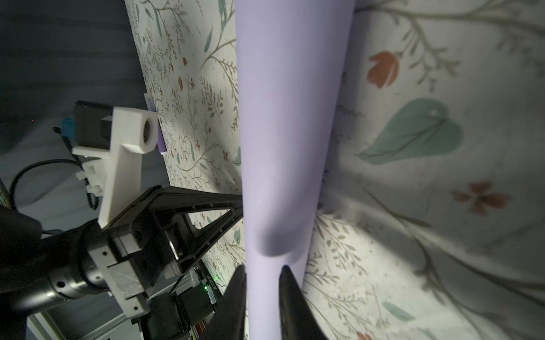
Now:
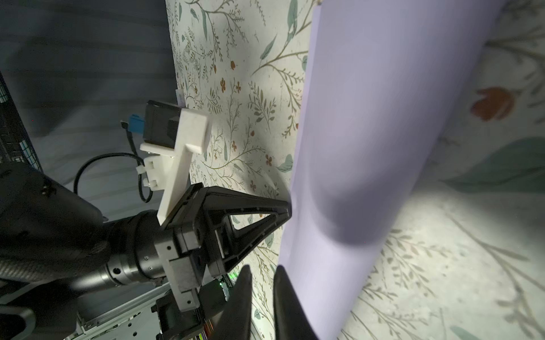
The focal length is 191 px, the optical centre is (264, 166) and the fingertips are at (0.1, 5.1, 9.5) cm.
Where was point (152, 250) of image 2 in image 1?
[90, 257]
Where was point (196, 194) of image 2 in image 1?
[149, 196]
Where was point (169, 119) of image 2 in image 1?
[100, 119]
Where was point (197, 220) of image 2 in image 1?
[137, 221]
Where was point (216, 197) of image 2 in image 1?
[167, 197]
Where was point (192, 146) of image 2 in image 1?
[130, 145]
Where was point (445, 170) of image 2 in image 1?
[357, 143]
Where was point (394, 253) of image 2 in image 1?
[331, 235]
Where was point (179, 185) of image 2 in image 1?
[126, 188]
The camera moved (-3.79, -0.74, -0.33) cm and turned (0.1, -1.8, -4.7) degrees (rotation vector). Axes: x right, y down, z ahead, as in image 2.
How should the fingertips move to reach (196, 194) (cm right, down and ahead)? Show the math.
Match in image 1: (149, 196)
Lens distortion: small
Without the rotation = (149, 196) rotated by (-0.1, 1.8, 4.7) degrees = (155, 187)
Parallax in x = 155 - 196 = -41 px
Pixels from centre = 155 - 264 = -109 px
Depth = (focal length × move right - pixels from centre × move ahead) / parallax = (191 × (-3.79) - (-109) × (-0.33)) / (-41) = (-723.89 - 35.97) / (-41) = -759.86 / (-41) = 18.5 cm
Right of the camera ≈ -6.6 cm
Down from the camera ≈ 2.5 cm
From the fingertips = (right, down, depth) - fingertips = (-6.6, 2.5, 18.5) - (0.1, 5.1, 9.5) = (-6.7, -2.6, 9.0) cm
Between the fingers? no
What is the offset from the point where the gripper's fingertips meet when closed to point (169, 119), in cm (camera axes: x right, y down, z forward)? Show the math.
Match in image 1: (100, 119)
Lens distortion: small
Without the rotation = (100, 119) rotated by (-0.1, 1.8, 4.7) degrees = (114, 108)
Parallax in x = 114 - 169 = -55 px
Pixels from centre = 114 - 264 = -150 px
Depth = (focal length × move right - pixels from centre × move ahead) / parallax = (191 × (-3.79) - (-150) × (-0.33)) / (-55) = (-723.89 - 49.5) / (-55) = -773.39 / (-55) = 14.1 cm
Right of the camera ≈ -7.0 cm
Down from the camera ≈ -3.3 cm
From the fingertips = (right, down, depth) - fingertips = (-7.0, -3.3, 14.1) - (0.1, 5.1, 9.5) = (-7.1, -8.4, 4.6) cm
Between the fingers? no
